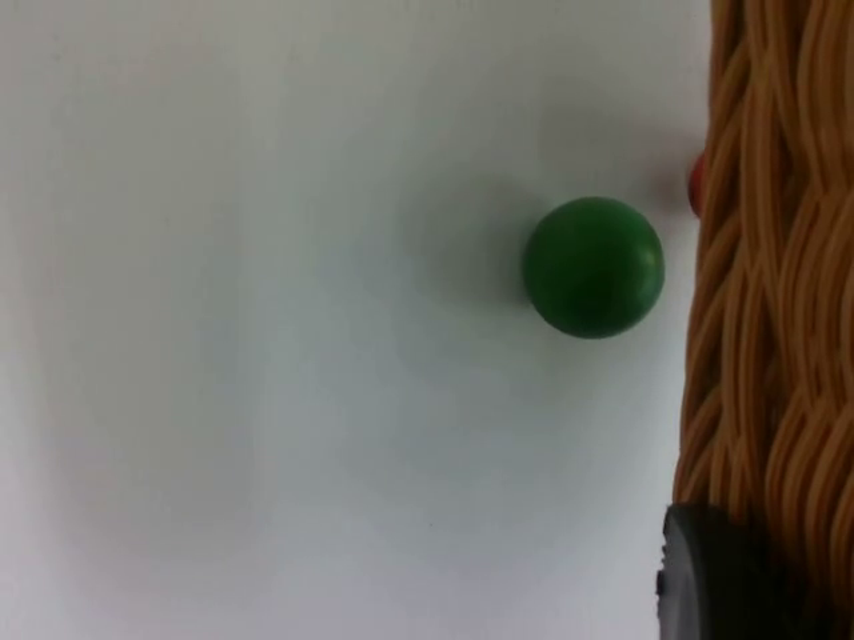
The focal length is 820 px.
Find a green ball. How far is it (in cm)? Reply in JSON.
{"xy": [594, 267], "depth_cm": 25.4}
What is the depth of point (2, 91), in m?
0.19
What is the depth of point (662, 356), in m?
0.32
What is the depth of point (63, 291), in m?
0.21
